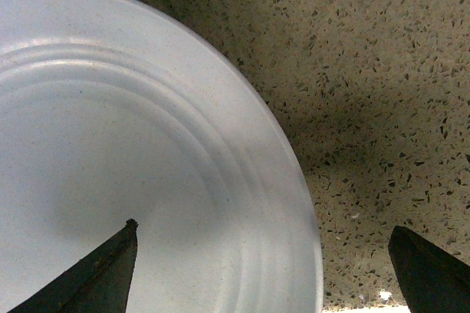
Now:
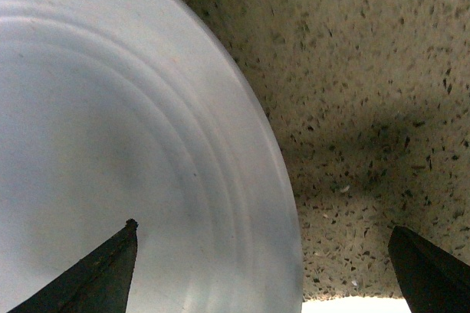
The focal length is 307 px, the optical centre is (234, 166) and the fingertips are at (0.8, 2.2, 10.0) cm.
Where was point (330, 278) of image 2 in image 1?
[340, 292]
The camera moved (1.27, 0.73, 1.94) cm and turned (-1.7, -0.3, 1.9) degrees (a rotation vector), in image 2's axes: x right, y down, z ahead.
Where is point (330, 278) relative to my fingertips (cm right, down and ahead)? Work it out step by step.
Same point in image 1: (340, 292)
Lens distortion: small
Corrected for the turn = (340, 292) rotated by (1.7, 0.3, -1.9) degrees = (345, 278)
Parallax in x = 345 - 330 = 15 px
Pixels from centre = 345 - 234 = 111 px
Depth = (focal length × move right - pixels from centre × move ahead) / parallax = (307 × 1.27 - 111 × 1.94) / 15 = (389.89 - 215.34) / 15 = 174.55 / 15 = 11.6 cm
Right of the camera = (x - centre x) × depth / focal length = (330 - 234) × 11.6 / 307 = 3.6 cm
Down from the camera = (y - centre y) × depth / focal length = (278 - 166) × 11.6 / 307 = 4.2 cm
Offset = (right, down, depth) - fingertips = (3.6, 4.2, 11.6) - (0.8, 2.2, 10.0) = (2.8, 2.0, 1.6) cm
Is that point where the fingertips would close? no
